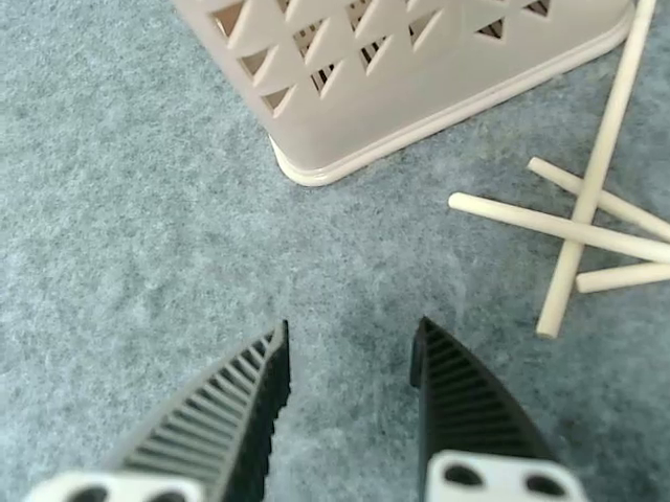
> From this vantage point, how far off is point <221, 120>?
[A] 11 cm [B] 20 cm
B
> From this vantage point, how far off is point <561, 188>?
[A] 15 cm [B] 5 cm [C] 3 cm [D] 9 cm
A
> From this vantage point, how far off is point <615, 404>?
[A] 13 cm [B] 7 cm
A
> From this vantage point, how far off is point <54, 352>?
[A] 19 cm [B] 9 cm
A
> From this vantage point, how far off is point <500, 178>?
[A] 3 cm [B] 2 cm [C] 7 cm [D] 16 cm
D
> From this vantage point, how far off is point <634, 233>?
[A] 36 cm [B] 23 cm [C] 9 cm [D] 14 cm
D
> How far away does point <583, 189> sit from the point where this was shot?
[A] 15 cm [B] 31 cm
A
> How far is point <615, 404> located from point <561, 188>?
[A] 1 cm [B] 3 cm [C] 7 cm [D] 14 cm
C
